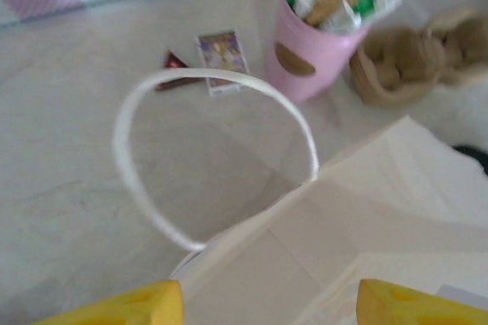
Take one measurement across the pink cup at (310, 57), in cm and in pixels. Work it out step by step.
Actual size ~ 9.0 cm
Edge pixels: (273, 45), (342, 68)
Apparent size = sqrt((342 - 273)**2 + (68 - 45)**2) = 73 px
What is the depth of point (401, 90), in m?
0.423
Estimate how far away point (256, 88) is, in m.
0.445
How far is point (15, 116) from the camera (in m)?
0.432
